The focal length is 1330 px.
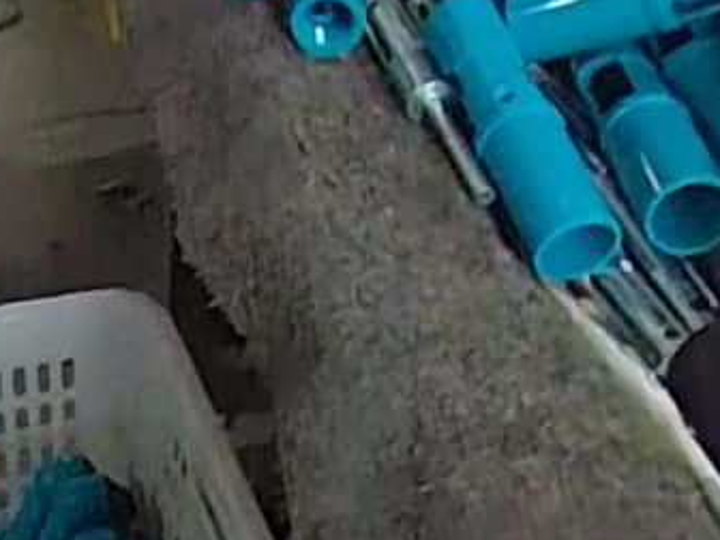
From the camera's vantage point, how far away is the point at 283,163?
436 millimetres

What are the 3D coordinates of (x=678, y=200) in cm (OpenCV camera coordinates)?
(9.6, -2.1, 41.4)

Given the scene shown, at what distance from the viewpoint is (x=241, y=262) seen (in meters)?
0.43

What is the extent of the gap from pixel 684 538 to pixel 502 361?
0.231 ft

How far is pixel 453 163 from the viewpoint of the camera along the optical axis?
0.45 metres

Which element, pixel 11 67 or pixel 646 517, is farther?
pixel 11 67

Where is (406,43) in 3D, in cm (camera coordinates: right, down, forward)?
(1.7, -8.2, 48.7)

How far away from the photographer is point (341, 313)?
0.39m

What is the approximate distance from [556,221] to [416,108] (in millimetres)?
76

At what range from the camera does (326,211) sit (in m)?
0.42

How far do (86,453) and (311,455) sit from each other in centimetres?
55.3

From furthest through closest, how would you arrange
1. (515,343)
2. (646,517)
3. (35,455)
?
(35,455) > (515,343) > (646,517)

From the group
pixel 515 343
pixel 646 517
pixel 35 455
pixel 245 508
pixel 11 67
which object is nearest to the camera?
pixel 646 517

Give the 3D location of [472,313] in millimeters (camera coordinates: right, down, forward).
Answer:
(33, 13, 400)

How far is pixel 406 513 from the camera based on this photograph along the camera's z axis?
1.177ft

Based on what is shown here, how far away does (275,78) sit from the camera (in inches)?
18.40

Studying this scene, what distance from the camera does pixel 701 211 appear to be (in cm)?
41.9

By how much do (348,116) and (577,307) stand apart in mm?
106

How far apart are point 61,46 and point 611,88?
3.066 feet

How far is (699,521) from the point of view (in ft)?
1.14

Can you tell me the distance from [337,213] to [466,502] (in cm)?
11.0

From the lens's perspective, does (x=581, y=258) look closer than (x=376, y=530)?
No
